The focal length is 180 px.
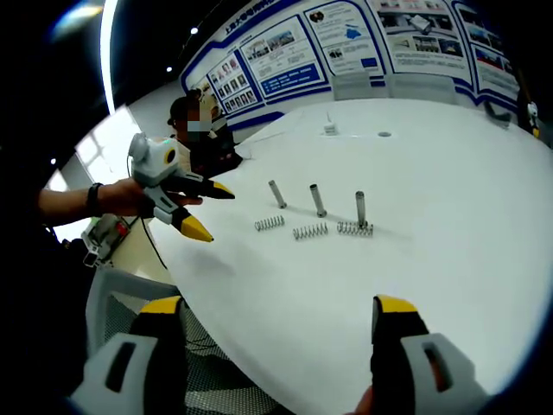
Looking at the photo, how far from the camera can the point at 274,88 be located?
2.271 metres

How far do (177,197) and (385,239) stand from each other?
13.00 inches

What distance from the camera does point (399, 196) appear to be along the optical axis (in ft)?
0.816

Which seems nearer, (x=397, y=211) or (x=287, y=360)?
(x=287, y=360)

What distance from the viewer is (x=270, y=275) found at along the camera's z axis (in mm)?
241

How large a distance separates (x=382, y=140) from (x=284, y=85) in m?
2.409

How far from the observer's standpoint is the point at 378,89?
1.457 metres

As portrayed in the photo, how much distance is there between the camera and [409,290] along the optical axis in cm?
14.9

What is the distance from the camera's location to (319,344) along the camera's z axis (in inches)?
5.89

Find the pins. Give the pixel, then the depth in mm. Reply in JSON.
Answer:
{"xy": [318, 200], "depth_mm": 266}

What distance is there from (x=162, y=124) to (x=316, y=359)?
494.7 centimetres

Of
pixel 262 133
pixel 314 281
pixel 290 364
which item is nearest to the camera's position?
pixel 290 364

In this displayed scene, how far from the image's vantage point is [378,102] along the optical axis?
693 mm

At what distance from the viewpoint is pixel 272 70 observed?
2.008m

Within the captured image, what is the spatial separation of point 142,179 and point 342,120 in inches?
26.32

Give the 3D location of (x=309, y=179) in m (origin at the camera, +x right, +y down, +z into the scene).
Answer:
(0.064, -0.074, 0.380)

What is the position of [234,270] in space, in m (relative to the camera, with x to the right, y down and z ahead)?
(-0.071, 0.089, 0.271)

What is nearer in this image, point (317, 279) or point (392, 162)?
point (317, 279)
